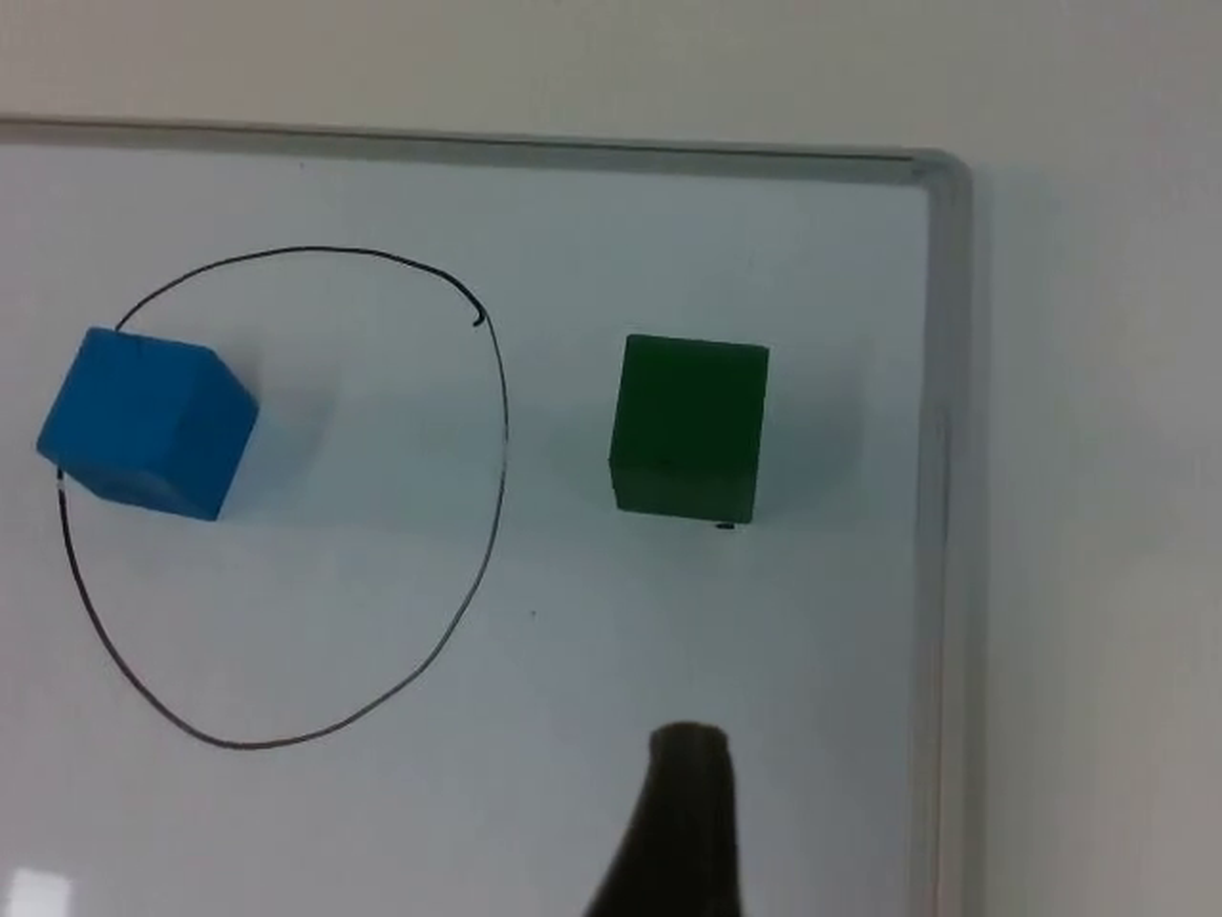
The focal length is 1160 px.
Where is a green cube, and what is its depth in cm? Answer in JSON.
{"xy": [688, 426], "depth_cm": 38.4}
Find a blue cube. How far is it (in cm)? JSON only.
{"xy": [146, 423], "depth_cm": 40.4}
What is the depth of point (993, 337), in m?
0.444
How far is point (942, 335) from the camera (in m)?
0.445
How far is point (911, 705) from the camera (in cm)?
39.3
